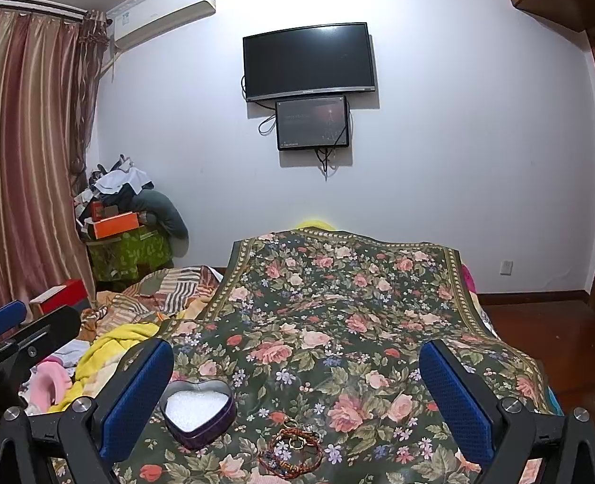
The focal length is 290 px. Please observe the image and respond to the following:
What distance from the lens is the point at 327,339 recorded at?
457 mm

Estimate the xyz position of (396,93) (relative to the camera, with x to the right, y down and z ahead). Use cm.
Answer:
(55.5, -83.8, 142.6)

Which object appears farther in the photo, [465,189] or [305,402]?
[465,189]

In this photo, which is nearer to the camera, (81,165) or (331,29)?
(331,29)

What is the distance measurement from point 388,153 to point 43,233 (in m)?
2.176

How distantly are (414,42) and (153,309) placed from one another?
6.253 feet

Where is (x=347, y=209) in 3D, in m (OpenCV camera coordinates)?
(0.291, -0.191, 1.680)

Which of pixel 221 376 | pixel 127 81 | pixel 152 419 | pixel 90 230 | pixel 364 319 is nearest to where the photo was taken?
pixel 152 419

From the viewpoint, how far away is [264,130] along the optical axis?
1.644m

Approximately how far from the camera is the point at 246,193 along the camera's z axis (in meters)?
1.774

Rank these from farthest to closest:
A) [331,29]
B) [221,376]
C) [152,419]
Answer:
[331,29]
[221,376]
[152,419]

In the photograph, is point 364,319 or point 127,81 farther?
point 127,81

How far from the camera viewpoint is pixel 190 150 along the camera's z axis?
1.765 m

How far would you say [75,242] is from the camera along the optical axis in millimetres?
1519

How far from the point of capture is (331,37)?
1.346 meters

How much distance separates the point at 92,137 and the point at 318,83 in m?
1.797

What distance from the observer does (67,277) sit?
1.459m

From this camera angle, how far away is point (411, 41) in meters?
1.306

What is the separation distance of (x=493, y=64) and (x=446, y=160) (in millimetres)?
741

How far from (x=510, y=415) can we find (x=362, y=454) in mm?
259

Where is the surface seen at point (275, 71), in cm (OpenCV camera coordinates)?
(-12.0, -97.6, 146.6)

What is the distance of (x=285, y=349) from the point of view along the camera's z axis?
43.4 cm

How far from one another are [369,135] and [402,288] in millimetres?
1040
